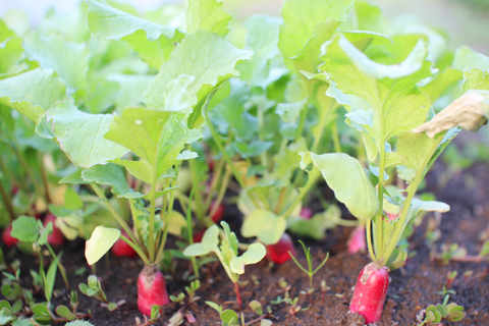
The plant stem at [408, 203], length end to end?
About 8.4 centimeters.
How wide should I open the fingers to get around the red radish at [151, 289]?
Probably around 2.0 centimeters.
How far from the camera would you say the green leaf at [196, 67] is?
It's about 31.8 centimeters away.
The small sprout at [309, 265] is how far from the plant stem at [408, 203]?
I'd say 8.1 centimeters.
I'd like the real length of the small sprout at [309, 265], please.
Somewhere around 3.9 centimeters.
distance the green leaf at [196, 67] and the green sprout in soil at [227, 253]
Roughly 11.6 centimeters in a straight line.
